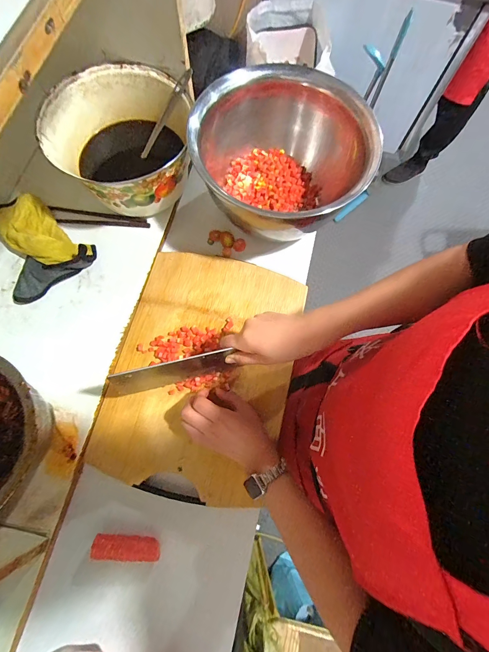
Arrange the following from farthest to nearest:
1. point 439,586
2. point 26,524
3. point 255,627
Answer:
point 255,627
point 26,524
point 439,586

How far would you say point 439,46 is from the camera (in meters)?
1.098

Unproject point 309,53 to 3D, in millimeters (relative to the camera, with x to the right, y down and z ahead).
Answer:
(267, -1108, 1219)

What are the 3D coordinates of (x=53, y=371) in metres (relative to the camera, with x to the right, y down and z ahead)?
(-0.302, 0.072, 0.470)

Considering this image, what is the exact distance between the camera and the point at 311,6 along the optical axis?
109.8 cm

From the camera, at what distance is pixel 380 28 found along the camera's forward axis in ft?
3.597

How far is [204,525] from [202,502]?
0.048m

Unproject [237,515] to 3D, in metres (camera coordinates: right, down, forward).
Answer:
(-0.011, 0.293, 0.449)

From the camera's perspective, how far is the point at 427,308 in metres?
0.328

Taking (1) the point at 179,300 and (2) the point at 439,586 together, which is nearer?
(2) the point at 439,586

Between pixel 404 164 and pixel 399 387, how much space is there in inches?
78.11

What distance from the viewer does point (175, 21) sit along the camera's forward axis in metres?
0.425

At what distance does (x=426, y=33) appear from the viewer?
3.473 feet

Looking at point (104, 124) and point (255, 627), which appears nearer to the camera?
point (104, 124)

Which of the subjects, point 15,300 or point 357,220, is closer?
point 15,300

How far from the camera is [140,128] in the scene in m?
0.544

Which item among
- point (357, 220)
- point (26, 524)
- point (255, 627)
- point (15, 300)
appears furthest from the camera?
point (357, 220)

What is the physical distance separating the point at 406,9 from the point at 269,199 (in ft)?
3.563

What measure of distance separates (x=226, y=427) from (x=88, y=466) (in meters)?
0.231

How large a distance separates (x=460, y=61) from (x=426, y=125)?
33.5 centimetres

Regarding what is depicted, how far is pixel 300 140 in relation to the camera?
0.577 m

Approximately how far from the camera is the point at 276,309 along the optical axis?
509mm

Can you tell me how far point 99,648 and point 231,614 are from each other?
0.176 meters
